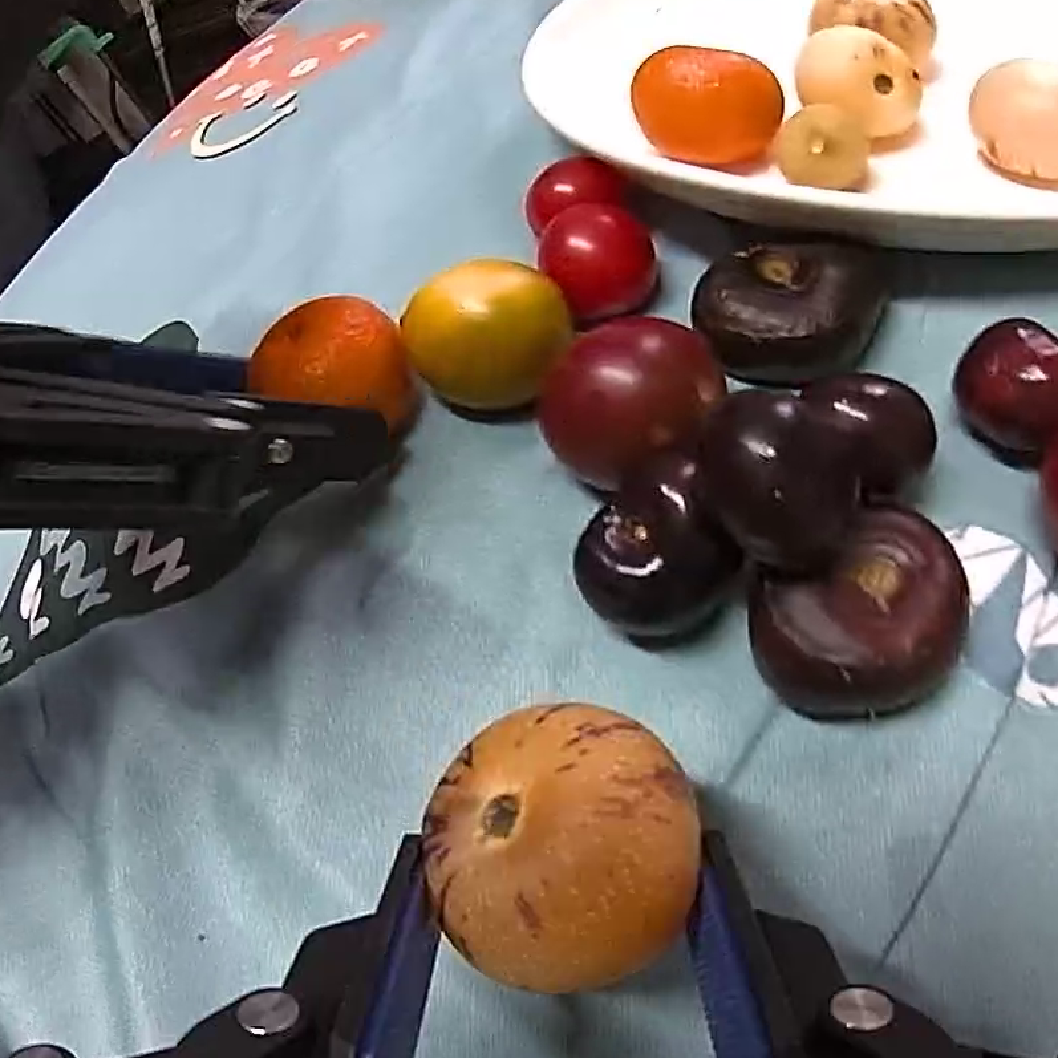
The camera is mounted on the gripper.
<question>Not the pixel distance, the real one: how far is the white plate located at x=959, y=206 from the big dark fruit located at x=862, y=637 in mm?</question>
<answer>102 mm</answer>
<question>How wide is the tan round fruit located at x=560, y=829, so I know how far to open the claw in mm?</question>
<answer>38 mm</answer>
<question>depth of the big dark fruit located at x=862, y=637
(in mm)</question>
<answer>134 mm</answer>
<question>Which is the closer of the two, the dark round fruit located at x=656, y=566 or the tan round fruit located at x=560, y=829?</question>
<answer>the tan round fruit</answer>
